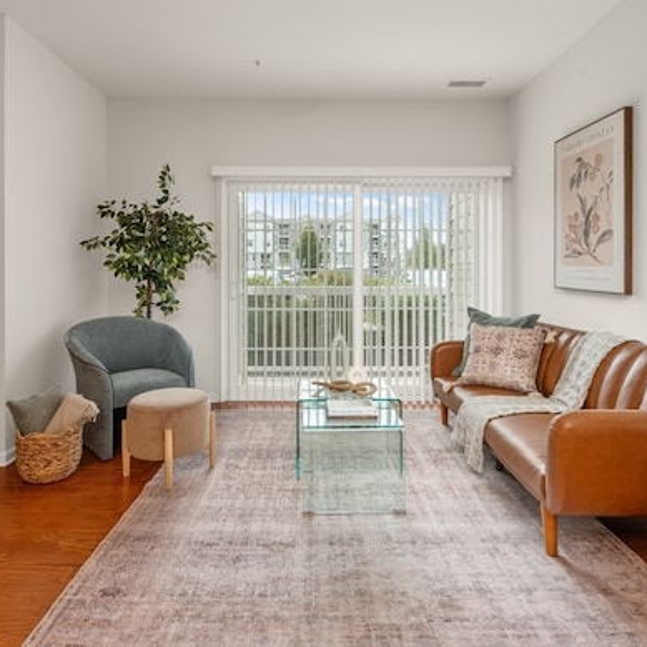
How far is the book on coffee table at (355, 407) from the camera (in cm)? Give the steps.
Edges: (326, 410), (378, 410)
True size ≈ 28.2 cm
Apparent size = 378 − 326 = 52 px
Focal length ≈ 560 px
Depth = focal length × true size ÷ apparent size = 560 × 28.2 ÷ 52 = 303.7 cm
